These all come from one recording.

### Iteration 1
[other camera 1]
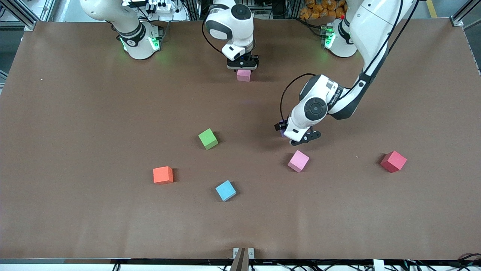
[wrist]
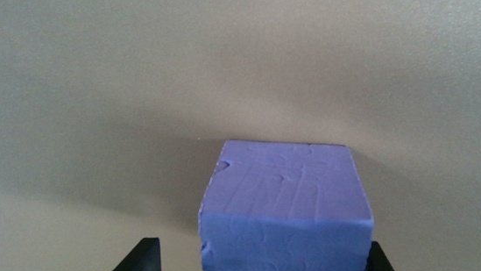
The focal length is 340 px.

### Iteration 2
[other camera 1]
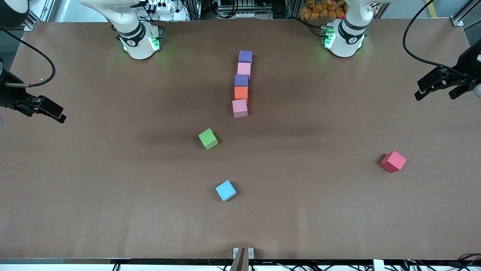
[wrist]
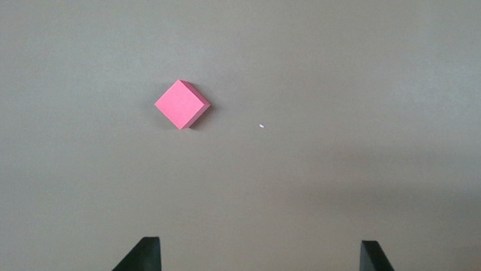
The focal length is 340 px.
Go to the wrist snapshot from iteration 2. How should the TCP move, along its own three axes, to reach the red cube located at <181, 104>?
Left 155mm, up 69mm, forward 400mm.
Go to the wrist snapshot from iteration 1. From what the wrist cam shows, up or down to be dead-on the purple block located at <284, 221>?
Up.
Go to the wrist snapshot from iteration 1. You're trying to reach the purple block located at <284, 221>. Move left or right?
Right.
